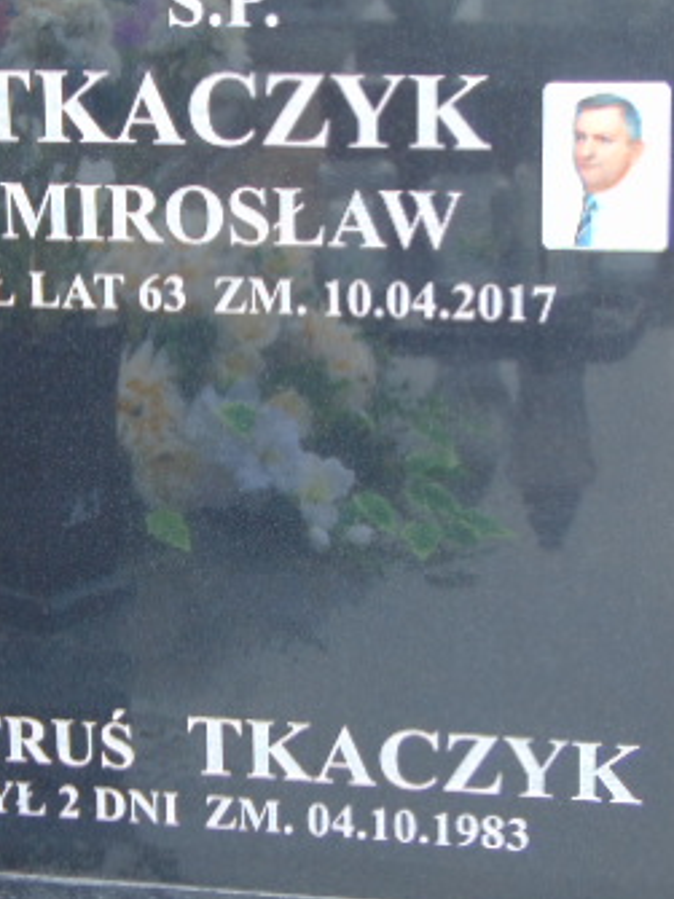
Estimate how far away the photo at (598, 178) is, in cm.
246.7
